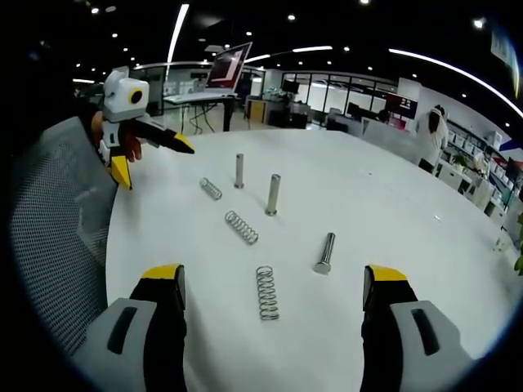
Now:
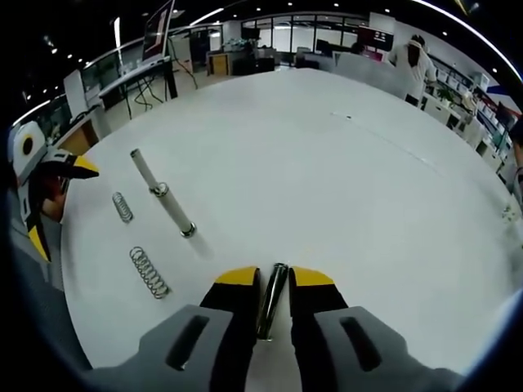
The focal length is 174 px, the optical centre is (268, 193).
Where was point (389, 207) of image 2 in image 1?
[391, 225]
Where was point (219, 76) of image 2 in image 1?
[255, 121]
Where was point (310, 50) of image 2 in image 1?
[342, 112]
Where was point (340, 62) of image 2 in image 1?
[367, 129]
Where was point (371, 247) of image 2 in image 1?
[379, 240]
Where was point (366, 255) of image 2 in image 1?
[376, 243]
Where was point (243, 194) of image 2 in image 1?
[304, 202]
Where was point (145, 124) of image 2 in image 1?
[212, 142]
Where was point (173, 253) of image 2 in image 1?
[259, 221]
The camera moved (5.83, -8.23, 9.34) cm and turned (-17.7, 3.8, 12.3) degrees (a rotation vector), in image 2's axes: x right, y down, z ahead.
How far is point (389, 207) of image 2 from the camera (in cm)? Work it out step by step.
In image 1: (391, 225)
Lens distortion: too large to triangulate
Depth by eye ≈ 16.2 cm
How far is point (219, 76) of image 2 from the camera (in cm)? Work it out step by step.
In image 1: (255, 121)
Lens distortion: too large to triangulate
Depth by eye ≈ 363.1 cm
